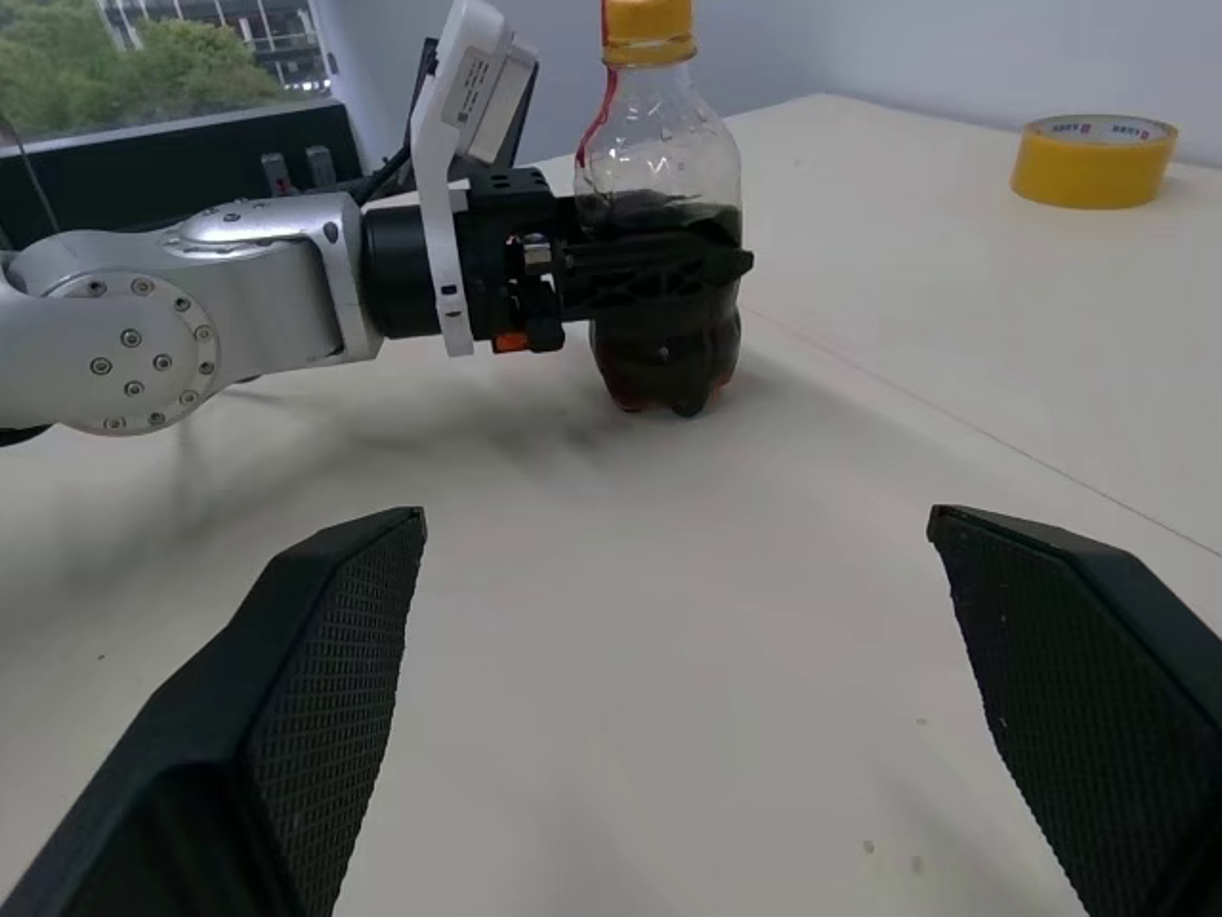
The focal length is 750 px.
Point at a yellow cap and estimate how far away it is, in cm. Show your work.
Location: (646, 33)
Endpoints: (604, 32), (692, 32)
Span in pixels = 692 - 604 = 88 px
True span ≈ 3.1 cm
Distance = focal length * true span / span in pixels = 750 * 3.1 / 88 = 26.4 cm
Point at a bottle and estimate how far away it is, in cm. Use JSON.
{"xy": [659, 167], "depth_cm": 27.2}
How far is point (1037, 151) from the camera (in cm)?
48.9
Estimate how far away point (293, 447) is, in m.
0.333
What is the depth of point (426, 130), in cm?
24.6
